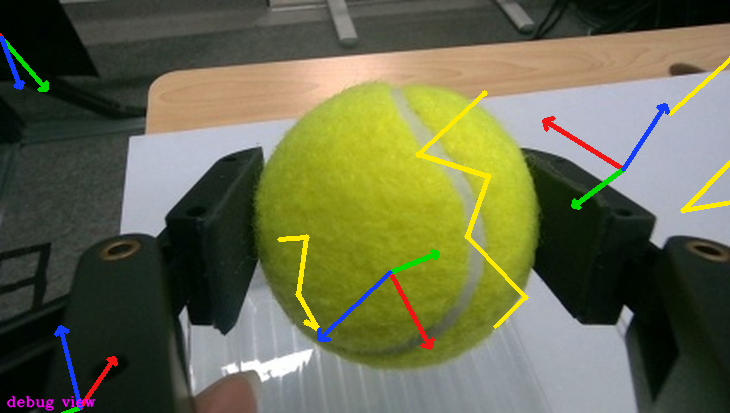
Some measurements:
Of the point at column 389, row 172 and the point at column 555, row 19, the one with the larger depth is the point at column 555, row 19.
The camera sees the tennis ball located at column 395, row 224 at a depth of 0.073 m.
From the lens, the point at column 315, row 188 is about 0.078 m away.
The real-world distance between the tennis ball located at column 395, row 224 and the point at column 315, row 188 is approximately 0.018 m.
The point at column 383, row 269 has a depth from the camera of 0.075 m.
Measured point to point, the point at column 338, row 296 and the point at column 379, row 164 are 0.029 m apart.
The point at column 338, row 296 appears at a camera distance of 0.079 m.
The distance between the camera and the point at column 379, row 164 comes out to 0.074 m.
